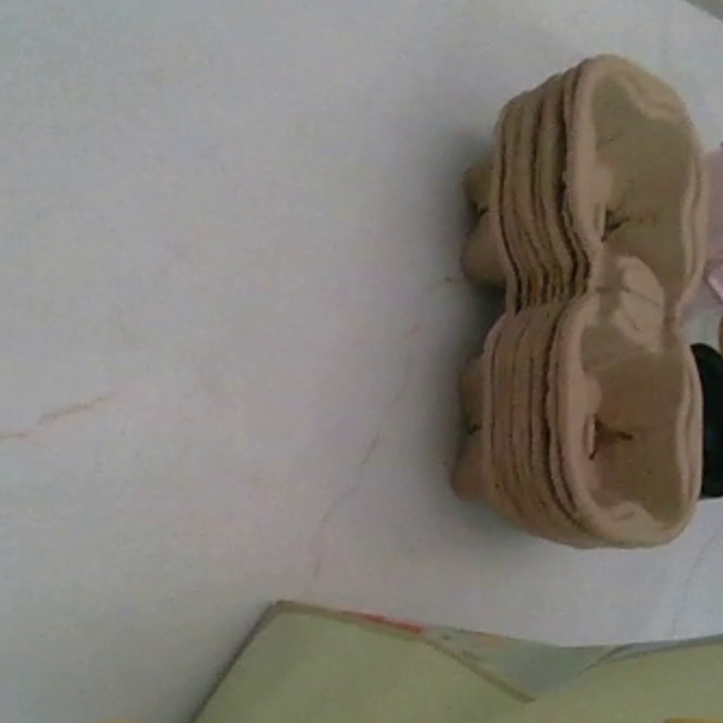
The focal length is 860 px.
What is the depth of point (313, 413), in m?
0.354
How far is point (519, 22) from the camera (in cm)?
48.7
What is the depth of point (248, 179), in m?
0.346
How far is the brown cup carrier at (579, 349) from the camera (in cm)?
36.4
